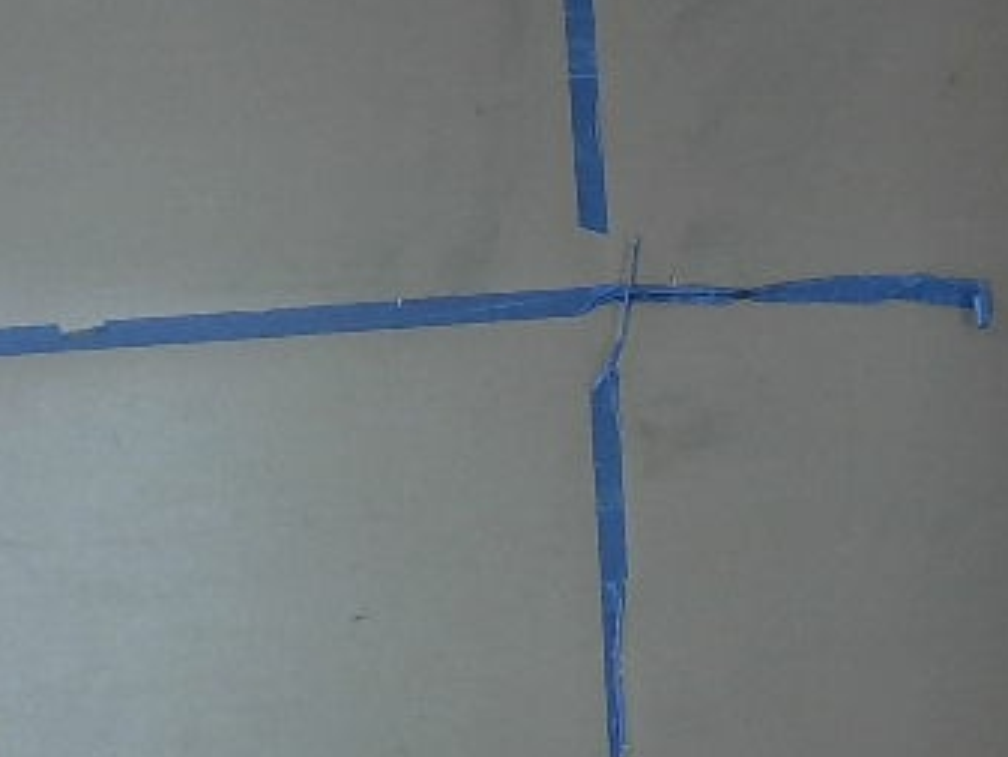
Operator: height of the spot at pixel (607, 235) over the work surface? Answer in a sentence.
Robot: Its height is 0.0 inches.
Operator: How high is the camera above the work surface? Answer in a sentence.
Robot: It's 19.0 inches up.
